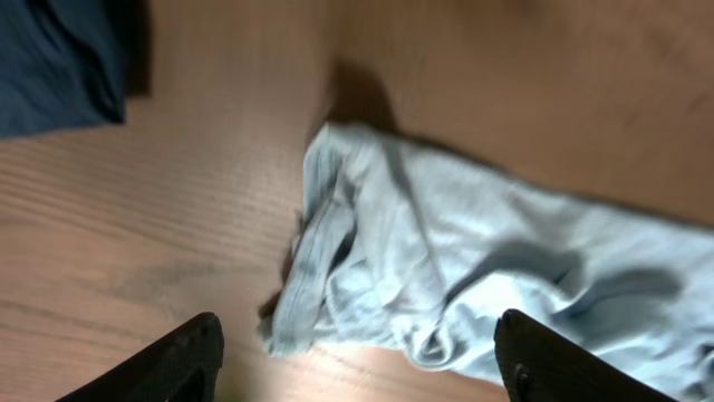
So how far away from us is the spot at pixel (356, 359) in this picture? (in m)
~0.268 m
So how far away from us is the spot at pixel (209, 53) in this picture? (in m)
~0.192 m
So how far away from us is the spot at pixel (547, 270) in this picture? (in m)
~0.244 m
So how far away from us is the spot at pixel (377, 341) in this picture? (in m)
~0.252 m
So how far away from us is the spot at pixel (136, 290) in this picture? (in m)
~0.241 m
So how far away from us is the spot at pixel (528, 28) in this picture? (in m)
~0.194 m
